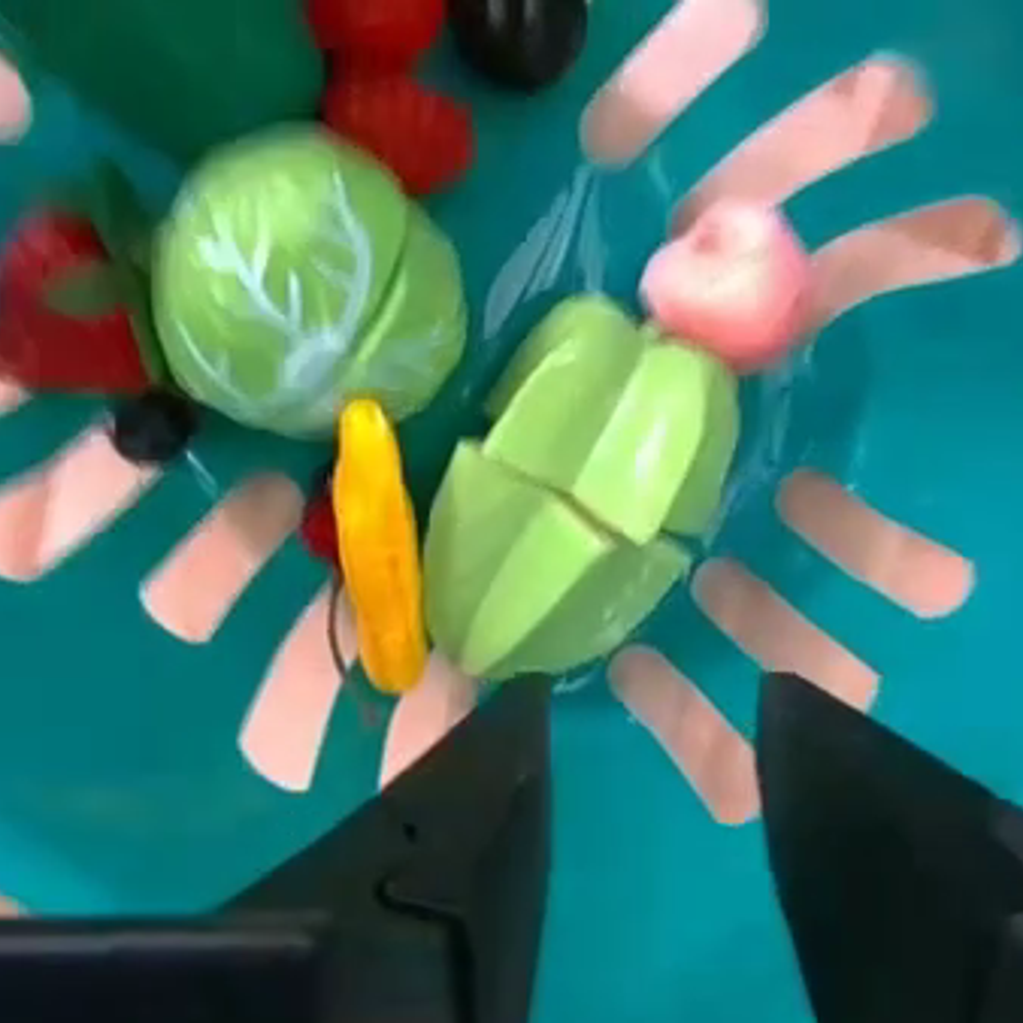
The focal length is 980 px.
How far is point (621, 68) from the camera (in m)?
0.186
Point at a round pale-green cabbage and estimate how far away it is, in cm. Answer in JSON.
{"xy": [307, 279], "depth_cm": 14.6}
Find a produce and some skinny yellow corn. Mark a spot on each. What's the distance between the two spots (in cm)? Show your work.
Produce: at (621, 440), depth ≈ 16.4 cm
Skinny yellow corn: at (379, 546), depth ≈ 16.7 cm
Difference in the image plane ≈ 4.5 cm
Depth difference = 16.7 - 16.4 = 0.3 cm
Distance = sqrt(difference in the image plane^2 + depth difference^2) = sqrt(4.5^2 + 0.3^2) = 4.5 cm
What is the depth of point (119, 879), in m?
0.110
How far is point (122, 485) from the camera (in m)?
0.183
